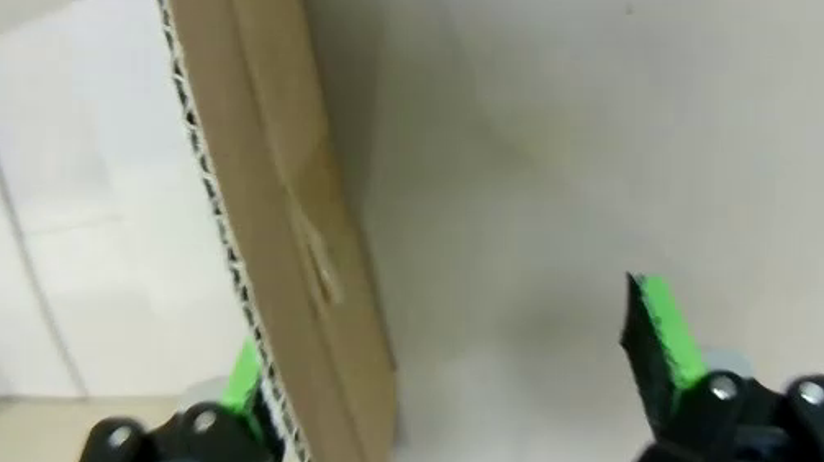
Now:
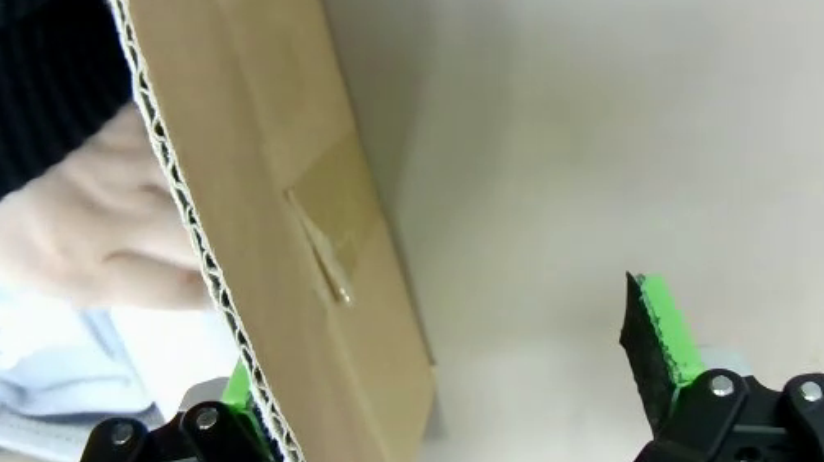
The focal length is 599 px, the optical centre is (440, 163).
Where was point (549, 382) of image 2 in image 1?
[511, 385]
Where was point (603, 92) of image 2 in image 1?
[573, 103]
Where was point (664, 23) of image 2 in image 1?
[632, 40]
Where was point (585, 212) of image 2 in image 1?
[551, 217]
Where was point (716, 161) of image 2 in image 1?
[675, 170]
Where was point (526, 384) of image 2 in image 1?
[489, 387]
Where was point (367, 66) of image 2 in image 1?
[345, 70]
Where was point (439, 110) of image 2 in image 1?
[414, 116]
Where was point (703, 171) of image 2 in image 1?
[663, 179]
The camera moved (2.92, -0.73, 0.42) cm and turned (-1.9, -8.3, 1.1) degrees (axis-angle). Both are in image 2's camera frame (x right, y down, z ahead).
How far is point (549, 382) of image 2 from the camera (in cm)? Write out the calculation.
Same point in image 1: (511, 385)
Lens distortion: too large to triangulate
Depth by eye: about 31.9 cm
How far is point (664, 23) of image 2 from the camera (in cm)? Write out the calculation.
Same point in image 1: (632, 40)
Lens distortion: too large to triangulate
Depth by eye: about 25.5 cm
